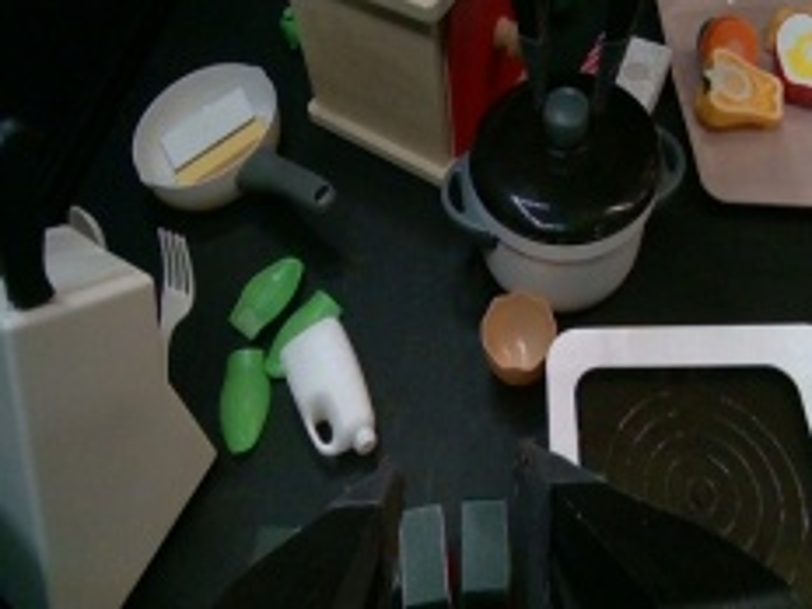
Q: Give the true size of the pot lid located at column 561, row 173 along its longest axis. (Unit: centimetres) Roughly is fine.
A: 10 centimetres
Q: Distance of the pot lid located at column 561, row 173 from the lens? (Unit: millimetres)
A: 291 millimetres
